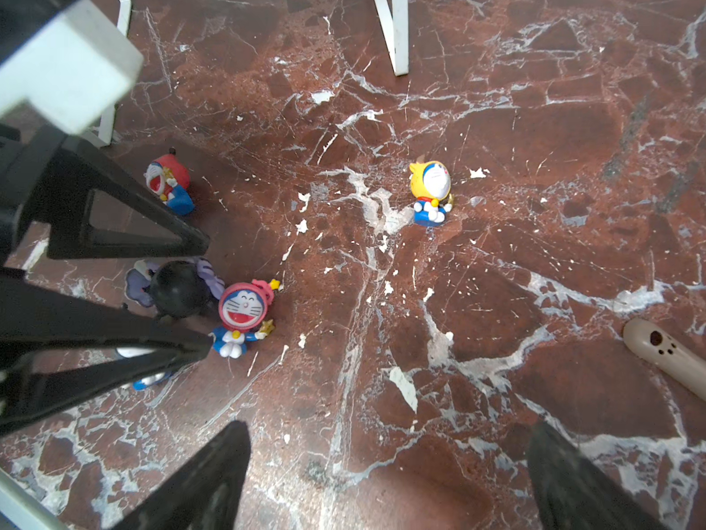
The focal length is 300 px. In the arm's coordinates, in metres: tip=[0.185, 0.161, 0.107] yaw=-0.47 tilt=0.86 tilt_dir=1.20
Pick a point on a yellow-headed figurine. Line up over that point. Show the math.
Yellow-headed figurine: pixel (428, 190)
Going straight down, the gripper lands at: (400, 414)
Offset right in the picture ≈ 0.025 m
Offset up in the picture ≈ 0.133 m
Picture right, in the arm's axes = (cos(yaw), sin(yaw)) = (cos(-0.47), sin(-0.47)) = (0.892, -0.453)
Picture up, in the arm's axes = (-sin(yaw), cos(yaw)) = (0.453, 0.892)
Move = offset right · picture right + offset up · picture up = 0.025 · (0.892, -0.453) + 0.133 · (0.453, 0.892) = (0.083, 0.107) m
Target = tip + move = (0.185, 0.161) + (0.083, 0.107) = (0.268, 0.268) m
Length of the move = √(0.083² + 0.107²) = 0.135 m
Lined up already (within 0.02 m)? 0.135 ≥ 0.02, so no
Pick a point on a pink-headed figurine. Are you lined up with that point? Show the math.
Pink-headed figurine: pixel (242, 312)
Going straight down, the gripper lands at: (400, 414)
Offset right in the picture ≈ -0.096 m
Offset up in the picture ≈ 0.056 m
Picture right, in the arm's axes = (cos(yaw), sin(yaw)) = (cos(-0.47), sin(-0.47)) = (0.892, -0.453)
Picture up, in the arm's axes = (-sin(yaw), cos(yaw)) = (0.453, 0.892)
Move = offset right · picture right + offset up · picture up = -0.096 · (0.892, -0.453) + 0.056 · (0.453, 0.892) = (-0.060, 0.093) m
Target = tip + move = (0.185, 0.161) + (-0.060, 0.093) = (0.125, 0.254) m
Length of the move = √((-0.060)² + 0.093²) = 0.111 m
Lined up (within 0.02 m)? 0.111 ≥ 0.02, so no
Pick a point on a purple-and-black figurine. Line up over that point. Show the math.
Purple-and-black figurine: pixel (176, 289)
Going straight down, the gripper lands at: (400, 414)
Offset right in the picture ≈ -0.141 m
Offset up in the picture ≈ 0.070 m
Picture right, in the arm's axes = (cos(yaw), sin(yaw)) = (cos(-0.47), sin(-0.47)) = (0.892, -0.453)
Picture up, in the arm's axes = (-sin(yaw), cos(yaw)) = (0.453, 0.892)
Move = offset right · picture right + offset up · picture up = -0.141 · (0.892, -0.453) + 0.070 · (0.453, 0.892) = (-0.094, 0.126) m
Target = tip + move = (0.185, 0.161) + (-0.094, 0.126) = (0.091, 0.287) m
Length of the move = √((-0.094)² + 0.126²) = 0.157 m
Lined up already (within 0.02 m)? 0.157 ≥ 0.02, so no
